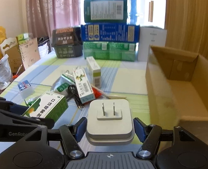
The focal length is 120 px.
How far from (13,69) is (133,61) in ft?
4.810

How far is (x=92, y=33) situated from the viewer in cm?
49.0

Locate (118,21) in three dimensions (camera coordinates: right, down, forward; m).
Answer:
(0.061, -0.280, 0.470)

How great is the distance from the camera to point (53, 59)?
0.581m

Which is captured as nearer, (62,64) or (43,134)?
(43,134)

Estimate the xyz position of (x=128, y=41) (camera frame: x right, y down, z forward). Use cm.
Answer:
(10.9, -19.5, 49.6)

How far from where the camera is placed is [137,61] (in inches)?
21.37

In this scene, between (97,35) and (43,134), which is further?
(97,35)

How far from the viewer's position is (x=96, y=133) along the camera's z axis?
0.113 m

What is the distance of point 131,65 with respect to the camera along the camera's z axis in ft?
1.650

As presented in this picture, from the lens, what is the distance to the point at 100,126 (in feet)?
0.389

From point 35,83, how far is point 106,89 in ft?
0.949

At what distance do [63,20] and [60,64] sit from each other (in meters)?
1.190

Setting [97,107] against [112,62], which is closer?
[97,107]

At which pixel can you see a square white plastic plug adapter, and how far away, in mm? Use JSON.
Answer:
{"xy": [109, 121], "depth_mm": 123}

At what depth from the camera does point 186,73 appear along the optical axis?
0.365 meters

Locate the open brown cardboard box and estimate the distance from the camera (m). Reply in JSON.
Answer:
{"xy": [188, 93], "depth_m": 0.326}

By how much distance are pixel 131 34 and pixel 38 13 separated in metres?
1.598

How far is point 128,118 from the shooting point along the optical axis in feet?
0.402
